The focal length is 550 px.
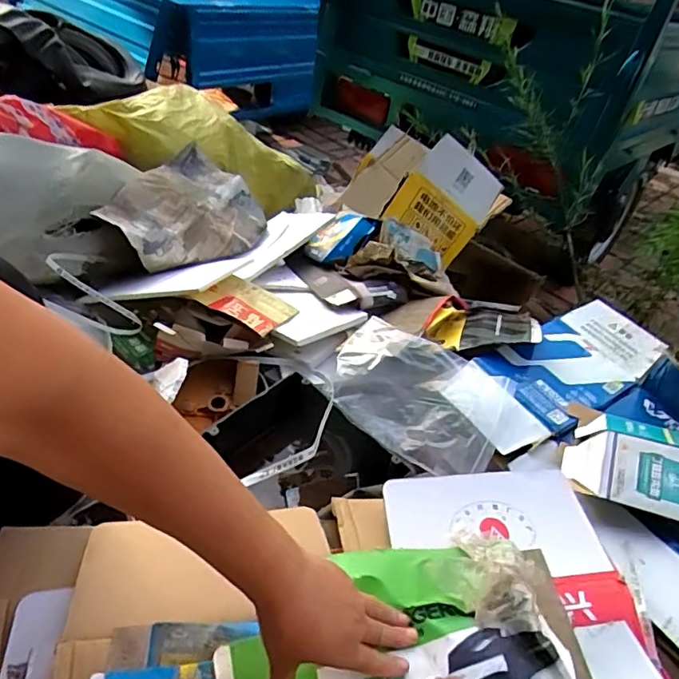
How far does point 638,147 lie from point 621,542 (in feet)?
4.000

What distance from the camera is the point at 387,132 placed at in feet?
5.406

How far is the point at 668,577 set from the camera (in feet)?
2.208

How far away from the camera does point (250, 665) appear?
1.570 feet

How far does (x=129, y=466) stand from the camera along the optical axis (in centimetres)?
33.7

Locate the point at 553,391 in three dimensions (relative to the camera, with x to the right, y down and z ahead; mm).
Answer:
(344, 83, 880)

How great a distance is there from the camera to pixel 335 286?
1.090 meters

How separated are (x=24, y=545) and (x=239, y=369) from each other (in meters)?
0.442

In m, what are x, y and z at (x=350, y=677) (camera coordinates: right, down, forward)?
(0.010, 0.299, 0.486)

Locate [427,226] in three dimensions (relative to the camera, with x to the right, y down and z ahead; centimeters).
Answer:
(20.1, -25.7, 124.9)

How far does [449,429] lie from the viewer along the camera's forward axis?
0.831 metres

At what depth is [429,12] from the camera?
1.400m

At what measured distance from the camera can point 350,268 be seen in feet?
3.711

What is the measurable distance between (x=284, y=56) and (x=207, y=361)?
2086 millimetres

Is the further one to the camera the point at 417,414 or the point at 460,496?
the point at 417,414

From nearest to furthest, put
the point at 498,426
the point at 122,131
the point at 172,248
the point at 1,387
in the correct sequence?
the point at 1,387 → the point at 498,426 → the point at 172,248 → the point at 122,131

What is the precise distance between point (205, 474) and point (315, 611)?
0.481 ft

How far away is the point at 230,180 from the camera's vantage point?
51.10 inches

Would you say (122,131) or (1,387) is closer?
(1,387)

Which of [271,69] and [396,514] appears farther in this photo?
[271,69]

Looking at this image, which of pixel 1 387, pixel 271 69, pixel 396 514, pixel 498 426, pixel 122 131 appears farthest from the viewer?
pixel 271 69

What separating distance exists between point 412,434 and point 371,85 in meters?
1.321

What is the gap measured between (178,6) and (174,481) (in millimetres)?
2558
